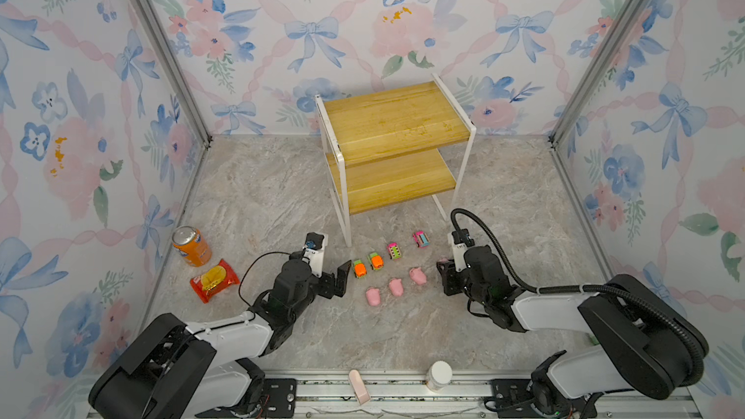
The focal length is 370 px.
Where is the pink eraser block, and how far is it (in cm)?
(354, 373), 75.7 cm
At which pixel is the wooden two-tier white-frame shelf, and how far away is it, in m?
(382, 148), 0.748 m
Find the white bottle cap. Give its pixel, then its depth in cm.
(440, 374), 71.6 cm
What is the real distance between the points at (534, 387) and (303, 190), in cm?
72.9
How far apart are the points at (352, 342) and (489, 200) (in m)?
0.555
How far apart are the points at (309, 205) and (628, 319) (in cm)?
76.6
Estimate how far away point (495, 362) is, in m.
0.804
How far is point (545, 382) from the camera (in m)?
0.664
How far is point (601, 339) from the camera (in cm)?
48.0
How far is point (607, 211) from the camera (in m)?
1.023
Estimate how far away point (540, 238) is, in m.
0.994
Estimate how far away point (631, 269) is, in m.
0.921
